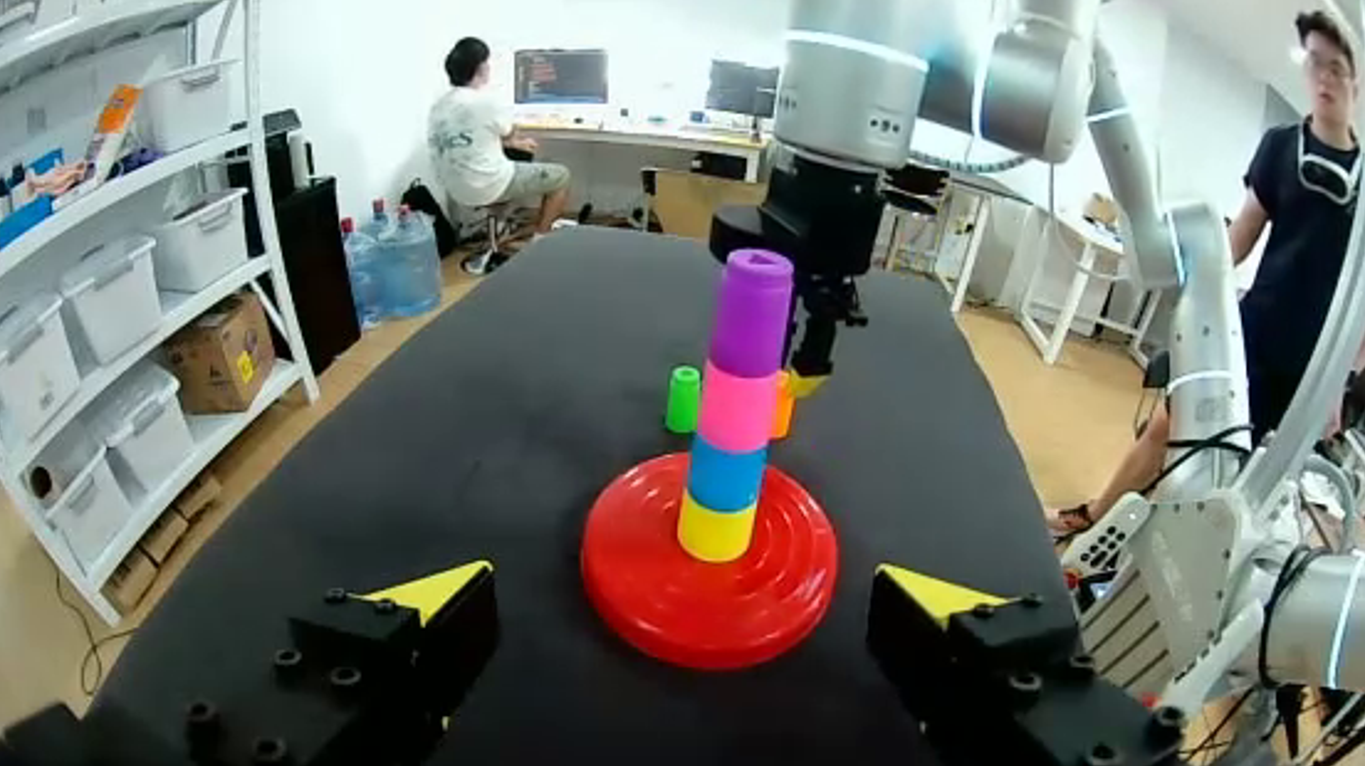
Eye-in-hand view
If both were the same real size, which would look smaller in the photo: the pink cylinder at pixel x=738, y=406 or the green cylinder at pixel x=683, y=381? The green cylinder.
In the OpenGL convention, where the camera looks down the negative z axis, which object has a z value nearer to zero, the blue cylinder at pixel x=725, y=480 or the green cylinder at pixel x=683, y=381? The blue cylinder.
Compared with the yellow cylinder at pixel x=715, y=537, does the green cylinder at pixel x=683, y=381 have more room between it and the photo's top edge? No.
